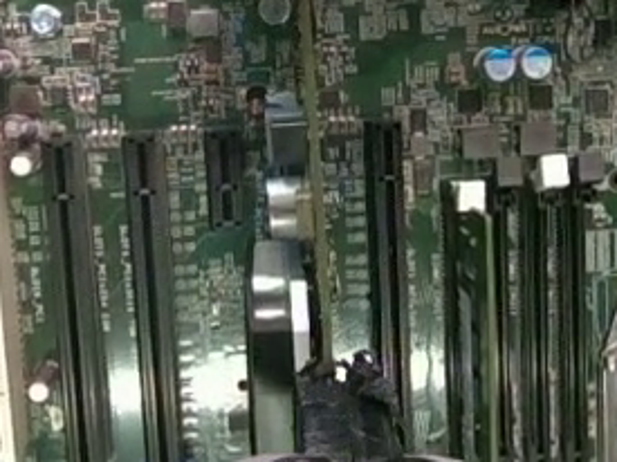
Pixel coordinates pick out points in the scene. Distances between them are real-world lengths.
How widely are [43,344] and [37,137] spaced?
5.5 centimetres

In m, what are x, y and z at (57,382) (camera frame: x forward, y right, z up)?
(0.237, -0.066, -0.039)

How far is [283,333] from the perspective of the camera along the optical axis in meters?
0.165

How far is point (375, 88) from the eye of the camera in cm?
22.7

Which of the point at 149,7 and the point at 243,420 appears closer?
the point at 149,7

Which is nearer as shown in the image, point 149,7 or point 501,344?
point 149,7

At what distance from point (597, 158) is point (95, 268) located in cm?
13.1

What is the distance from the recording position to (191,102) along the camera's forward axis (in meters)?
0.226

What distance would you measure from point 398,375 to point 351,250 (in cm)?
3.6

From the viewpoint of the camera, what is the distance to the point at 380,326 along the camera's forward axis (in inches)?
9.36

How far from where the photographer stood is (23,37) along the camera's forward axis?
220 mm

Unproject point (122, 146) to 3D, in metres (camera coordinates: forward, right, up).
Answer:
(0.223, -0.047, 0.022)

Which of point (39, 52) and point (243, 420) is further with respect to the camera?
point (243, 420)

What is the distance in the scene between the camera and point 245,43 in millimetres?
223

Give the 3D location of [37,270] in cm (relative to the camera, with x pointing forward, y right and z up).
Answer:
(23.2, -7.1, -1.0)

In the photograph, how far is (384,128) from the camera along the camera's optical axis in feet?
0.736

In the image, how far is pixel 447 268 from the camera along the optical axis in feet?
0.770

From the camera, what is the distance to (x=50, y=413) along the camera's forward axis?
9.40 inches

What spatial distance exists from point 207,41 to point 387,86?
0.157 feet

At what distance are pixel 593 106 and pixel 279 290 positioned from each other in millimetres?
112
